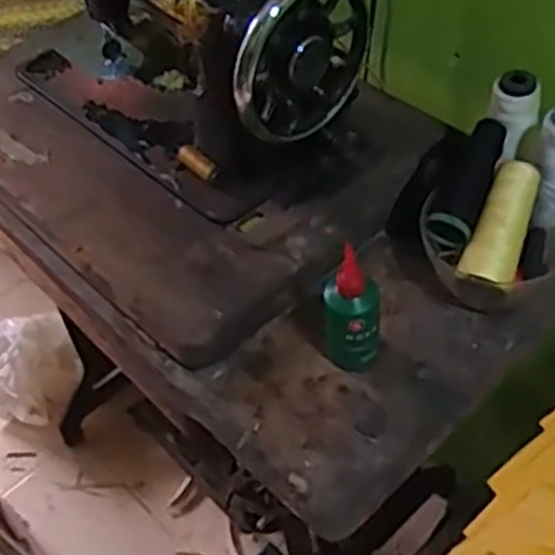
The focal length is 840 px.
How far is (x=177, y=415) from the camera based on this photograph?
2.371 feet

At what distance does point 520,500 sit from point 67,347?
1.093m

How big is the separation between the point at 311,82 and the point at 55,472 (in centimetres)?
104.9

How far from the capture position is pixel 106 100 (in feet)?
2.973

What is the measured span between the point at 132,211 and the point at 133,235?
0.031 metres

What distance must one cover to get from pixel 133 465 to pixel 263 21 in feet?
3.429

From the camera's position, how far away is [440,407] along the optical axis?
653 millimetres

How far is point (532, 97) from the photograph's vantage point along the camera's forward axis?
72.2cm

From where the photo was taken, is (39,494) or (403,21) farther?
(39,494)

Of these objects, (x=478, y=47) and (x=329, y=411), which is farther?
(x=478, y=47)

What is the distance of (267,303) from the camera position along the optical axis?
0.717 meters

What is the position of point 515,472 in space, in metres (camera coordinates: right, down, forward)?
(0.162, 0.132, 0.582)

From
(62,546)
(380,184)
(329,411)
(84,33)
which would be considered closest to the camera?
(329,411)

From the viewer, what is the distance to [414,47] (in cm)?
87.9

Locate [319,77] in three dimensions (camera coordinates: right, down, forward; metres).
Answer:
(0.036, -0.167, 0.697)

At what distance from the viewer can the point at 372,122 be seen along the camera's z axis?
0.835m

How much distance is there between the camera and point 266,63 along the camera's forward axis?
632 millimetres

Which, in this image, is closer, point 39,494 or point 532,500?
point 532,500

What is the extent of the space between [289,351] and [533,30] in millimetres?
377

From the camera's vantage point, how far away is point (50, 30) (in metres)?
1.007

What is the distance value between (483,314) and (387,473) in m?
0.163

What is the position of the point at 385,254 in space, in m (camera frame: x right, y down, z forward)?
(0.096, -0.021, 0.749)

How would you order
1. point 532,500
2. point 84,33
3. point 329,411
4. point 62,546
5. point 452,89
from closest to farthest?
point 532,500
point 329,411
point 452,89
point 84,33
point 62,546
